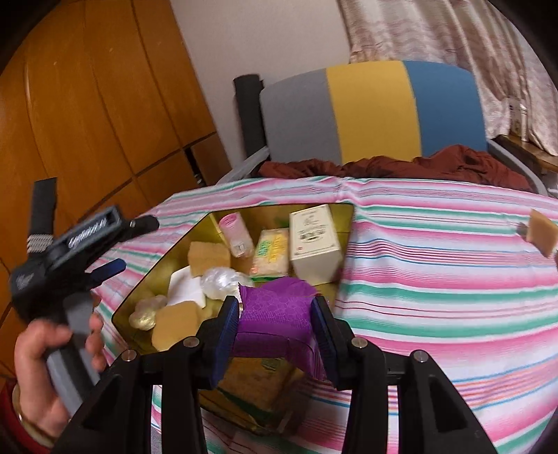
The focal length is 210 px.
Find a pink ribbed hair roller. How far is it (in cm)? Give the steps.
Pixel: (236, 233)
Endpoints: (226, 215), (246, 256)
Apparent span = √((246 − 226)² + (256 − 215)²) = 46 px
Real span ≈ 7.1 cm
Distance = focal length × real span ÷ apparent span = 210 × 7.1 ÷ 46 = 32.4 cm
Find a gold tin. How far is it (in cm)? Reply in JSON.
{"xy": [153, 272], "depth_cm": 30.0}
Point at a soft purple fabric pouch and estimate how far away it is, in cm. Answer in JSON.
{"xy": [275, 314], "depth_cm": 11.7}
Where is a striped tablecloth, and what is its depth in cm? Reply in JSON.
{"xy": [435, 279], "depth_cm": 19.6}
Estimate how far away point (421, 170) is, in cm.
39.5
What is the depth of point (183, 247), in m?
0.350
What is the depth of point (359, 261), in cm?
25.6
